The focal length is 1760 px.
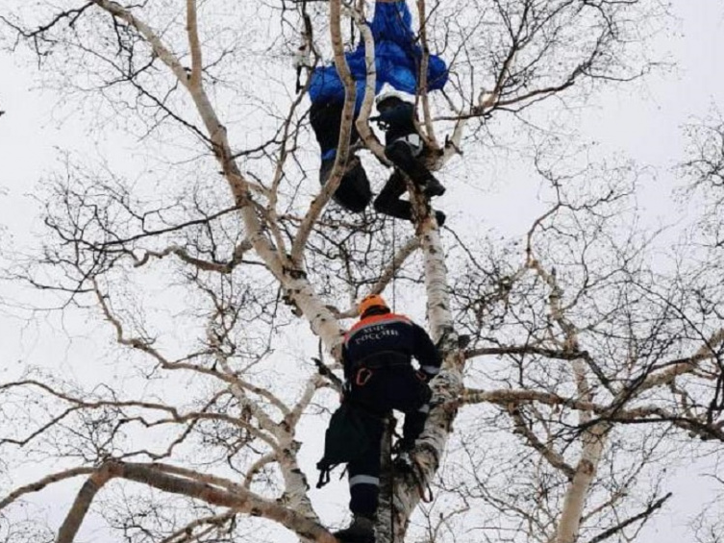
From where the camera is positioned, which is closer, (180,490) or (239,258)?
(180,490)

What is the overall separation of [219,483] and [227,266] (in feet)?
13.0

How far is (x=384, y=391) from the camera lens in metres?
9.46

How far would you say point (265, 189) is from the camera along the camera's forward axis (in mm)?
12974

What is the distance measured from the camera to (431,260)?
447 inches

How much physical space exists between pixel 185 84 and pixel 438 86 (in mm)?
2263

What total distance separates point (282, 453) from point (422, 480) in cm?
271

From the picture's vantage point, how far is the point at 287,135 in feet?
39.2

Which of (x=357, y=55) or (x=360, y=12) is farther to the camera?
(x=357, y=55)

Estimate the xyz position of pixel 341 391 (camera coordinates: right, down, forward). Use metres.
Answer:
(-0.11, 0.68, 9.91)

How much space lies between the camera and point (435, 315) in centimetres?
1089

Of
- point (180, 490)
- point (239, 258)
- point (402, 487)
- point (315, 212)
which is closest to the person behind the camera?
point (180, 490)

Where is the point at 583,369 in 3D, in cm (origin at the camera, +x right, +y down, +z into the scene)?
(194, 86, 1543)

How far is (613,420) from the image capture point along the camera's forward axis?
8520mm

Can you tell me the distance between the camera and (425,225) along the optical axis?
11728 millimetres

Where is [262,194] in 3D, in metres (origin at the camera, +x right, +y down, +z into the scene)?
(-0.77, -0.59, 13.66)

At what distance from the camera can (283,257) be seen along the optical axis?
37.9 feet

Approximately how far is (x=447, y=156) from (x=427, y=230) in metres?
1.26

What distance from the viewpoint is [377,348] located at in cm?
974

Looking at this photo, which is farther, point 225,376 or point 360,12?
point 225,376

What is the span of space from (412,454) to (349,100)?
201 centimetres

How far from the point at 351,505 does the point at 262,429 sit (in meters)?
5.27

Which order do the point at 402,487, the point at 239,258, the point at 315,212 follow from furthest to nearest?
the point at 239,258 > the point at 315,212 > the point at 402,487
